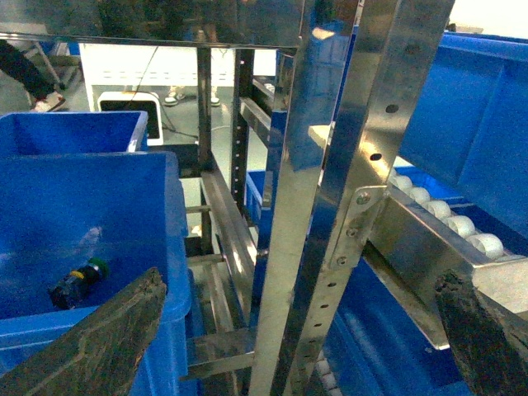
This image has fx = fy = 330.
The green button is approximately 41 mm in width.
